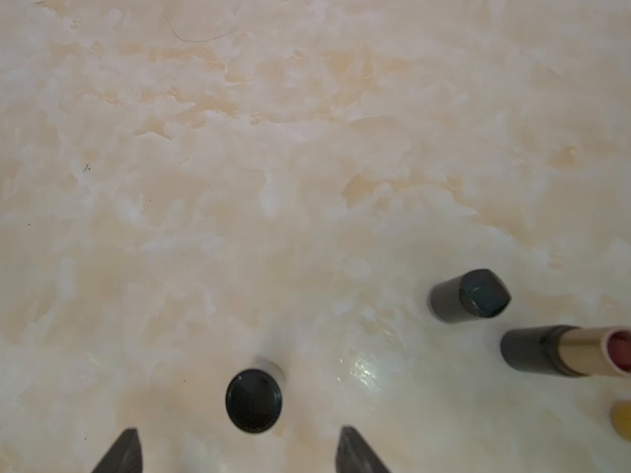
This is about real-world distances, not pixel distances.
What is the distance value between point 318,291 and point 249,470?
0.315 ft

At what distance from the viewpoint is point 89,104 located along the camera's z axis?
0.23 m

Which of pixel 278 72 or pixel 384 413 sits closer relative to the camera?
pixel 384 413

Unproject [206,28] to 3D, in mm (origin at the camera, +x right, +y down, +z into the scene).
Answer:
(-80, -140, 256)

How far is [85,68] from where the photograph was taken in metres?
0.24

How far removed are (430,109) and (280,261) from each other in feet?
0.42

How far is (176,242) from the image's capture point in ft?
0.70

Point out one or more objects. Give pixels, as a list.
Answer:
- black lipstick (254, 402)

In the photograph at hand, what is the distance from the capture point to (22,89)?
0.770ft

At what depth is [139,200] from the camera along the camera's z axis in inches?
8.59

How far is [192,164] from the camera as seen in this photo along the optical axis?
22.7cm

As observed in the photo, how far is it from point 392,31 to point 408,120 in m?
0.06

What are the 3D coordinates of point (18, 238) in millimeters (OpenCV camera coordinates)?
(-195, 1, 206)

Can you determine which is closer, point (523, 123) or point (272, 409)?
point (272, 409)

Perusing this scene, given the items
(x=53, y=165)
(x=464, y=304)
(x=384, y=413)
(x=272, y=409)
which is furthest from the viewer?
(x=53, y=165)

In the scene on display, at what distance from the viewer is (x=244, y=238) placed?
0.711 ft

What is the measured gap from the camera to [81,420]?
0.18 m

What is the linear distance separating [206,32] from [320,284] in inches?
7.31
